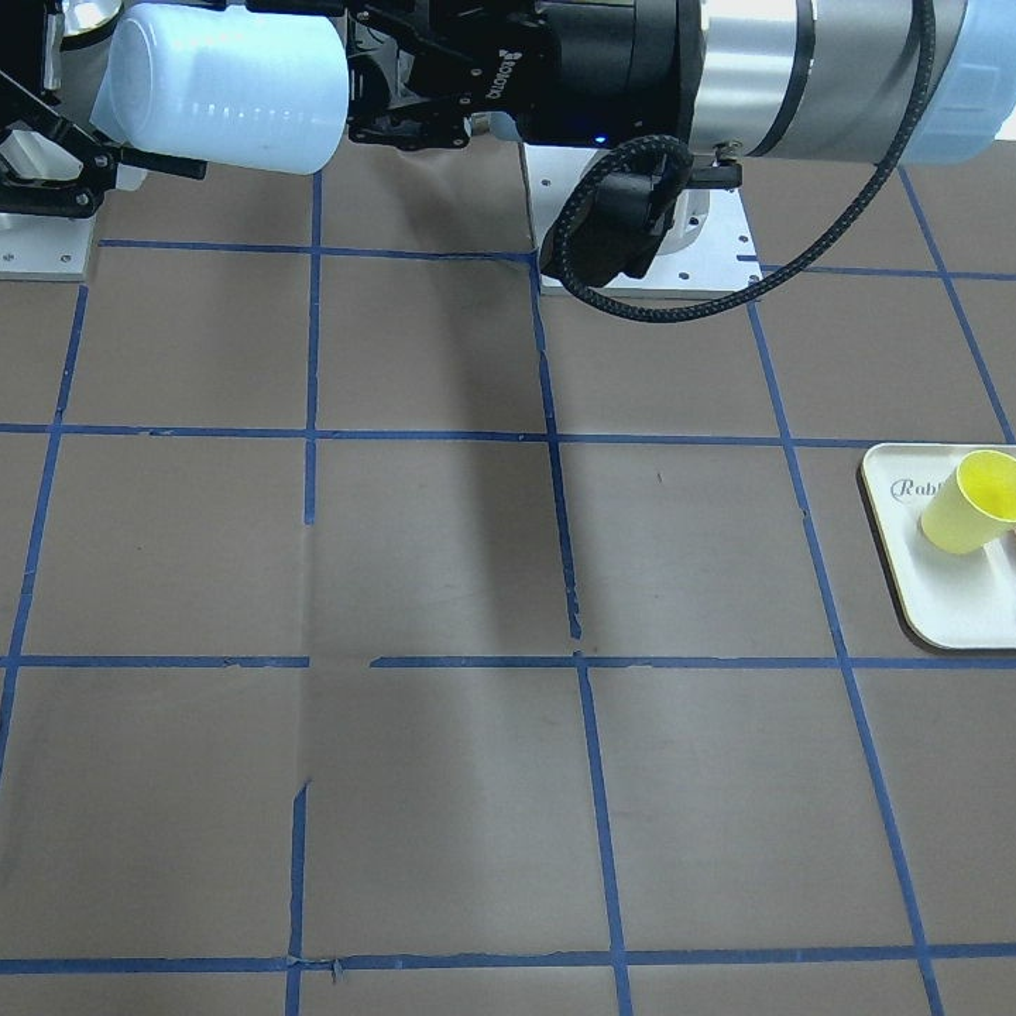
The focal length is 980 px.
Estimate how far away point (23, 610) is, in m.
0.866
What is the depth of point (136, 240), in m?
1.085
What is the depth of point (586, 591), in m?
0.900
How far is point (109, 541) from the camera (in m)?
0.903
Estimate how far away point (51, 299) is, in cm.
104.0
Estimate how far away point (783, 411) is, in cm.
101.0
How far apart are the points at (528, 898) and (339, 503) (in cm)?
38.5
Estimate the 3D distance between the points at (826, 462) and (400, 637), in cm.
47.0
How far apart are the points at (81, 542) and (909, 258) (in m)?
0.963
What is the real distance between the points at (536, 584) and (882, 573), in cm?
32.5
